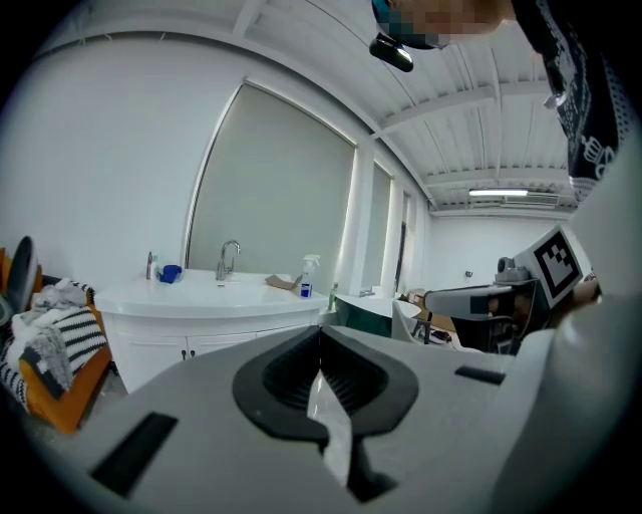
Camera-to-spot at (424, 158) range?
=> 221 centimetres.
Who's farther from the camera here, the spot at (430, 251) or the spot at (342, 170)?
=> The spot at (430, 251).
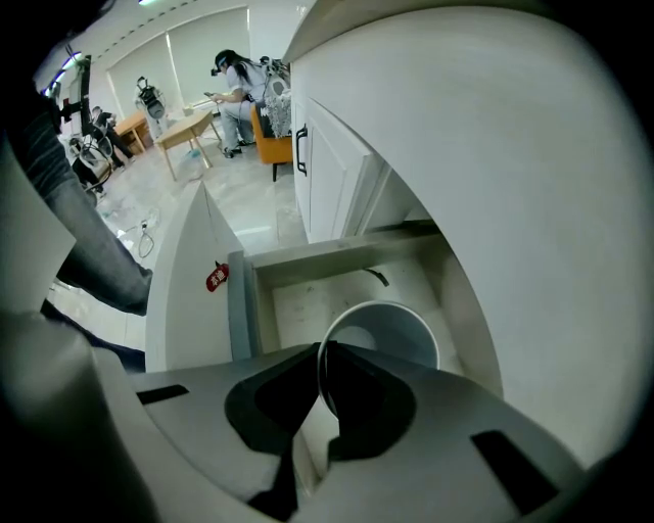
Camera-to-spot at (287, 132) range?
=> 73 centimetres.
Who's farther from the camera here, the spot at (257, 245) or the spot at (341, 210)?
=> The spot at (257, 245).
